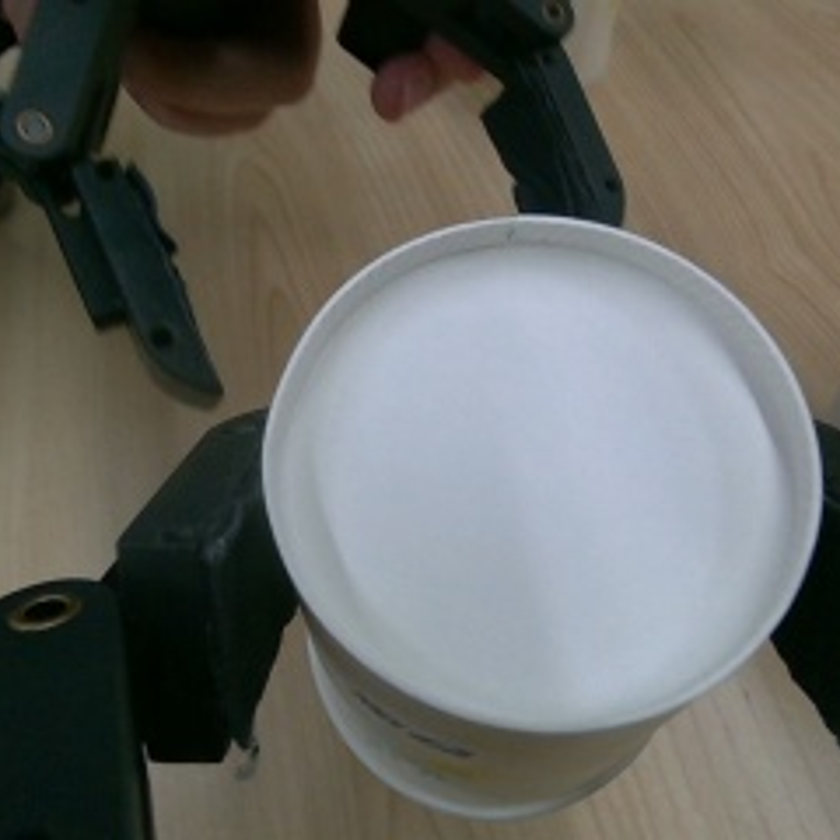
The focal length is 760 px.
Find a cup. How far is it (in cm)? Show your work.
Position in the image: (544, 509)
Edges: (293, 578), (814, 428)
Size in the image = √((814 - 293)² + (578 - 428)²) = 542 px
Physical size ≈ 5.5 cm
Depth = focal length × physical size / size in the image = 760 × 5.5 / 542 = 7.7 cm
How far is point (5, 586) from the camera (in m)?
0.250
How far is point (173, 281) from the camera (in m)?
0.121
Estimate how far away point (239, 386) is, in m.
0.281
